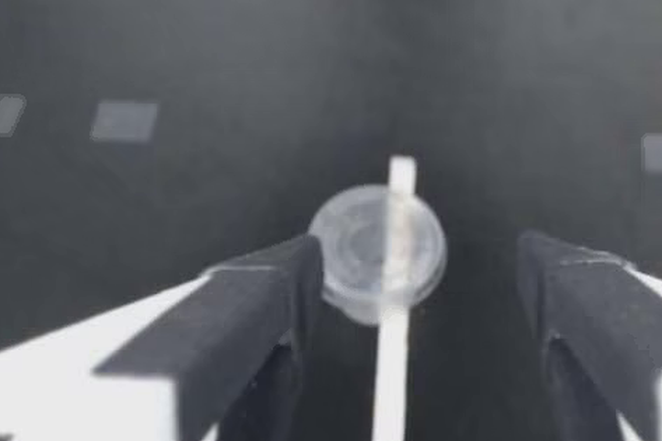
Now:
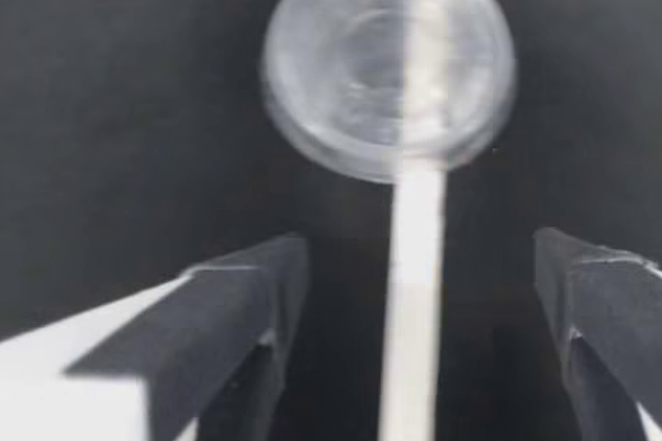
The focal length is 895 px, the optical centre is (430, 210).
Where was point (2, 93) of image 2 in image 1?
[134, 287]
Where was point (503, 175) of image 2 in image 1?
[440, 328]
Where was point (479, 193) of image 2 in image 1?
[426, 339]
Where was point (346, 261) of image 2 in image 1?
[345, 381]
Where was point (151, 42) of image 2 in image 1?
[225, 255]
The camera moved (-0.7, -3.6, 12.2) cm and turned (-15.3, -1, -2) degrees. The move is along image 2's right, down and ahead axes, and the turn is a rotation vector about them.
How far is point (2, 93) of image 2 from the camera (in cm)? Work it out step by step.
Match in image 1: (134, 287)
Lens distortion: small
Corrected for the turn = (134, 287) rotated by (15.3, 1, 2) degrees = (149, 36)
Parallax in x = 149 - 2 = 147 px
Pixels from centre = 149 - 430 = -281 px
Depth = (focal length × move right - pixels from centre × move ahead) / parallax = (895 × (-0.7) - (-281) × 12.2) / 147 = (-626.5 - (-3428.2)) / 147 = 2801.7 / 147 = 19.1 cm
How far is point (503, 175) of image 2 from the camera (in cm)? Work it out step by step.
Match in image 1: (440, 328)
Lens distortion: small
Corrected for the turn = (440, 328) rotated by (15.3, 1, 2) degrees = (456, 88)
Parallax in y = 88 - 175 = -87 px
Pixels from centre = 88 - 210 = -122 px
Depth = (focal length × move down - pixels from centre × move ahead) / parallax = (895 × (-3.6) - (-122) × 12.2) / (-87) = (-3222 - (-1488.4)) / (-87) = -1733.6 / (-87) = 19.9 cm
